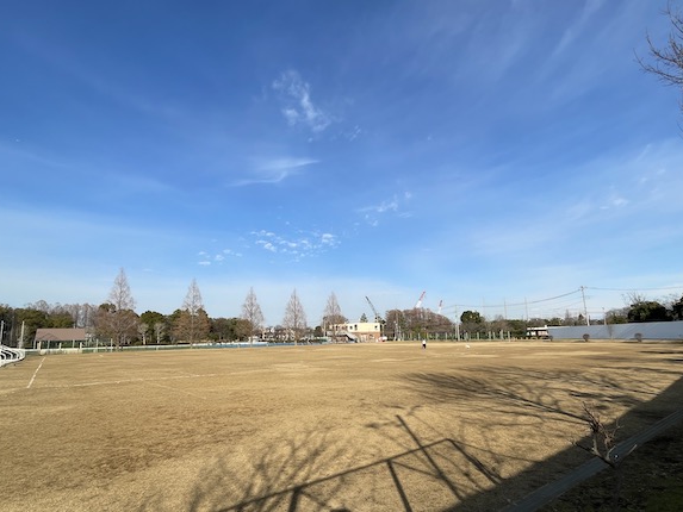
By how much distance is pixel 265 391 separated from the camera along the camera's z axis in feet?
50.5

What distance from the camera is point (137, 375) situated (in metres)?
22.7

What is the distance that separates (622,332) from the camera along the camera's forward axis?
65494mm

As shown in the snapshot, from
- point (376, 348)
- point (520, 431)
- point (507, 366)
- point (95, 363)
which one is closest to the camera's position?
point (520, 431)

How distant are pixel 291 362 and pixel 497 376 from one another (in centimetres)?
1775

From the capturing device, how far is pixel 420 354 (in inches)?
1597

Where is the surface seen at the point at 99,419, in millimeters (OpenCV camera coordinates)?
(-6354, 4320, 10578)

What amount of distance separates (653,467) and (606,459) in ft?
11.9

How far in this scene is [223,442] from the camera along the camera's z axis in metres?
8.08

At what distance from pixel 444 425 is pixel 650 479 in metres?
4.03

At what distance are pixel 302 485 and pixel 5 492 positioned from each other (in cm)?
423

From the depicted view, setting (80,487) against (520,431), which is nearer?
(80,487)

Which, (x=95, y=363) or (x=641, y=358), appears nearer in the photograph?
(x=641, y=358)

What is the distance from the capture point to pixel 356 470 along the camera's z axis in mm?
6364

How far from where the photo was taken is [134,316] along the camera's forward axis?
7686cm

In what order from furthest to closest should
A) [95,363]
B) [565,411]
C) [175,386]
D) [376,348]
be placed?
[376,348]
[95,363]
[175,386]
[565,411]

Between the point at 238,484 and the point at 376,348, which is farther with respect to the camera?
the point at 376,348

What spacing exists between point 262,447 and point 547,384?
12.1 metres

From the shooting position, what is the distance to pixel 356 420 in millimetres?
9745

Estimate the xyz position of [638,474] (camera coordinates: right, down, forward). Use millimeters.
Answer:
(4254, 3150, 5959)

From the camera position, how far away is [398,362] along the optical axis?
97.4 ft

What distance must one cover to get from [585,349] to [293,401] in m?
37.9

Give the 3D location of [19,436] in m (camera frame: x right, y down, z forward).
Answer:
(-7.14, 4.02, 8.90)
